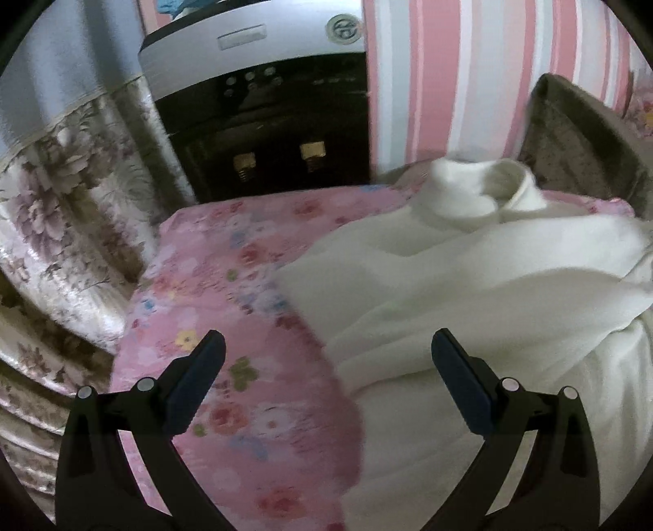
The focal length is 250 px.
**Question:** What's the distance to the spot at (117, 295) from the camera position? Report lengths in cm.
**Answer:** 28.8 cm

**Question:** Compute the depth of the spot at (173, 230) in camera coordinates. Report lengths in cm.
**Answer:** 31.4 cm

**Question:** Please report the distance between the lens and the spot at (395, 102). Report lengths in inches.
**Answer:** 23.2 in

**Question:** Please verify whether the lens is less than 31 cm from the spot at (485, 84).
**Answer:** no

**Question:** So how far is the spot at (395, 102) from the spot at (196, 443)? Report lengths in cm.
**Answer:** 80.6 cm

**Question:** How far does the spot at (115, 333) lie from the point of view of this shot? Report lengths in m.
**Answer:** 0.287 m

